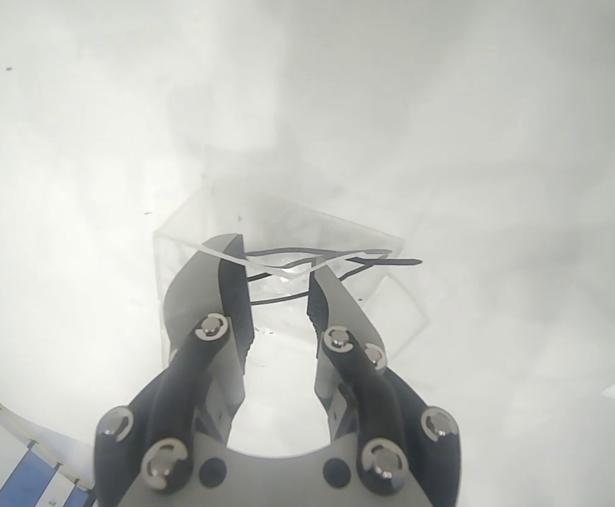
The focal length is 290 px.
Question: Can you see whether the surface at column 141, row 311 or the surface at column 289, row 294 is farther from the camera? Answer in a sentence.
Answer: Of the surface at column 141, row 311 and the surface at column 289, row 294, the one farther from the camera is the surface at column 141, row 311.

Question: Along the viewing direction, how far away is the surface at column 293, row 335? Answer in a sentence.
Answer: The scene depth at the surface at column 293, row 335 is 0.18 metres.

Question: How much distance separates the camera from the surface at column 198, row 129? Answer in a sentence.
Answer: The surface at column 198, row 129 lies at roughly 0.11 metres from the camera.

Question: Find the distance between the surface at column 166, row 233 and the camera. Answer in a sentence.
Answer: The range from the camera to the surface at column 166, row 233 is 0.14 metres.

Question: what depth is the surface at column 143, row 425 at
Answer in a sentence.
Answer: The picture puts the surface at column 143, row 425 at a depth of 0.06 metres.

